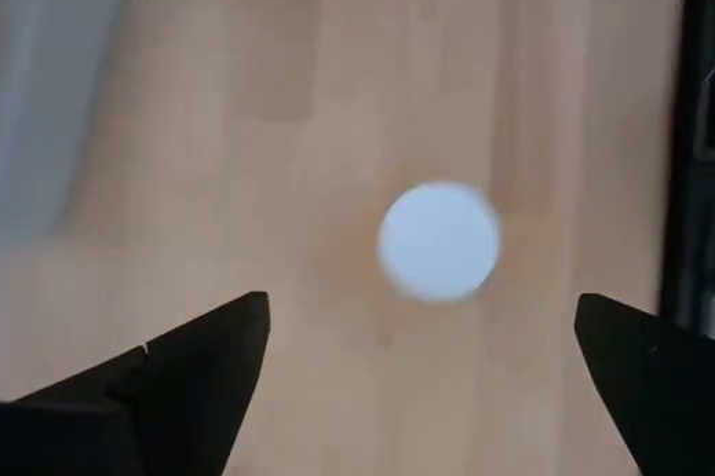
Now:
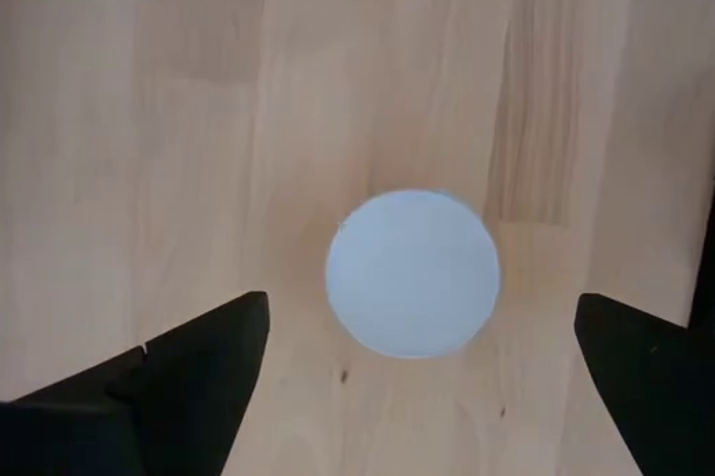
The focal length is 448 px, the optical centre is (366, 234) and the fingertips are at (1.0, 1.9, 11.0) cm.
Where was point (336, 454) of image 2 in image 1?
[382, 406]
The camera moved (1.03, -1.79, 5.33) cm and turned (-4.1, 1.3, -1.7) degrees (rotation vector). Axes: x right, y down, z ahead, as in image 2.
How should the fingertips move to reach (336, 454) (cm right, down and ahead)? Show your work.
In image 1: (382, 406)
Lens distortion: small
Corrected for the turn = (382, 406) rotated by (4.1, -1.3, 1.7) degrees = (367, 370)
Disparity in y = 370 − 454 = -84 px
Pixels from centre = 370 − 234 = 136 px
Depth = (focal length × move down − pixels from centre × move ahead) ÷ disparity = (448 × (-1.79) − 136 × 5.33) ÷ (-84) = (-801.92 − 724.88) ÷ (-84) = -1526.8 ÷ (-84) = 18.2 cm
Right of the camera = (x − centre x) × depth ÷ focal length = (336 − 366) × 18.2 ÷ 448 = -1.2 cm
Down from the camera = (y − centre y) × depth ÷ focal length = (454 − 234) × 18.2 ÷ 448 = 8.9 cm
Offset = (right, down, depth) − fingertips = (-1.2, 8.9, 18.2) − (1.0, 1.9, 11.0) = (-2.2, 7.0, 7.2) cm
Between the fingers? no
